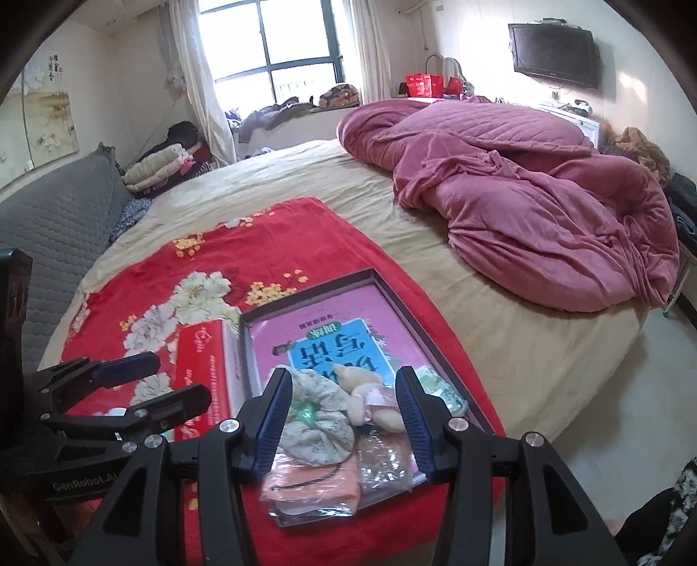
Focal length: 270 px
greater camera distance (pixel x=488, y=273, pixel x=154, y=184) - pixel x=154, y=184
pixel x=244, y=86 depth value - 2303 mm
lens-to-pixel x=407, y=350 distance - 335 mm
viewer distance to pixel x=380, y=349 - 342 mm
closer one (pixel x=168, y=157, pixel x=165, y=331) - pixel x=165, y=331
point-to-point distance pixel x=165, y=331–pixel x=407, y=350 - 441 mm
